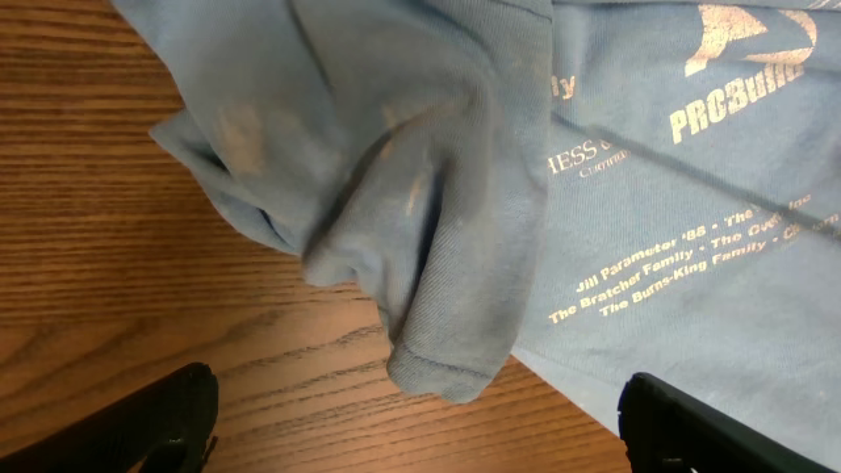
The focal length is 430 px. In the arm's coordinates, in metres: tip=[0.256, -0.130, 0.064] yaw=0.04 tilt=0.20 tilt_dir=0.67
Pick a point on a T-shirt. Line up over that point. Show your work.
T-shirt: at (547, 163)
Going straight down, the gripper lands at: (399, 308)
Offset right in the image ≈ 0.053 m
Offset up in the image ≈ 0.040 m
Image right, in the arm's axes = (cos(yaw), sin(yaw)) = (cos(0.04), sin(0.04)) = (0.999, 0.040)
Image up, in the arm's axes = (-sin(yaw), cos(yaw)) = (-0.040, 0.999)
Move = offset right × image right + offset up × image up = 0.053 × (0.999, 0.040) + 0.040 × (-0.040, 0.999) = (0.051, 0.042) m
Target = tip + move = (0.256, -0.130) + (0.051, 0.042) = (0.307, -0.088) m
Distance to move = √(0.051² + 0.042²) = 0.066 m
Lined up before the move (within 0.02 m)? 0.066 ≥ 0.02, so no
